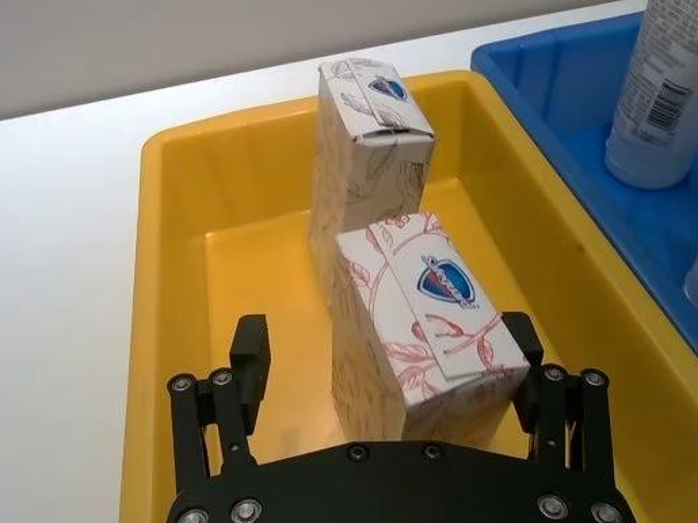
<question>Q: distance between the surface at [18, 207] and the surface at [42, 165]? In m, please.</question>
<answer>0.039 m</answer>
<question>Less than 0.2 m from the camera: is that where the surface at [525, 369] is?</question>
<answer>Yes</answer>
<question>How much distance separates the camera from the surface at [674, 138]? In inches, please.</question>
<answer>10.6 in</answer>
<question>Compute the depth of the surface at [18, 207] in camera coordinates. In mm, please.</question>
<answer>341 mm</answer>
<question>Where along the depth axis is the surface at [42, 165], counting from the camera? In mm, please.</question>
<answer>364 mm</answer>
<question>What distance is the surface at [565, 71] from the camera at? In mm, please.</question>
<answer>306 mm</answer>
